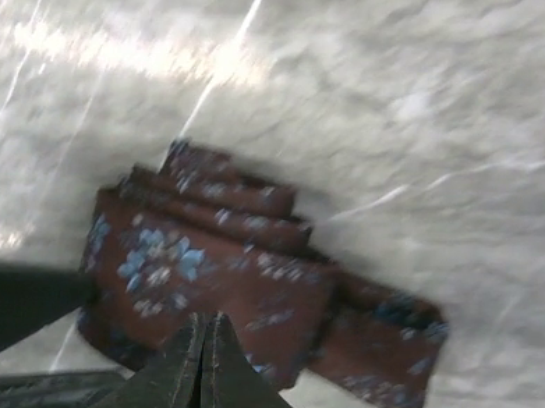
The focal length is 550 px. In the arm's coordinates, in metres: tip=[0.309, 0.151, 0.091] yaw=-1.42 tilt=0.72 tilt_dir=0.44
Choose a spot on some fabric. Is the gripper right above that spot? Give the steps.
Fabric: at (198, 234)
Spot straight below the gripper: (226, 306)
Gap right in the image ≈ -0.009 m
Gap up in the image ≈ 0.022 m
Image right, in the arm's axes = (cos(yaw), sin(yaw)) = (cos(-1.42), sin(-1.42)) = (0.150, -0.989)
Image up, in the arm's axes = (-sin(yaw), cos(yaw)) = (0.989, 0.150)
Move = gap right * image right + gap up * image up = -0.009 * (0.150, -0.989) + 0.022 * (0.989, 0.150) = (0.020, 0.012) m
New position = tip + move = (0.309, 0.151) + (0.020, 0.012) = (0.329, 0.163) m
Length of the move = sqrt(0.020^2 + 0.012^2) = 0.023 m
Lined up (within 0.02 m)? 0.023 >= 0.02, so no
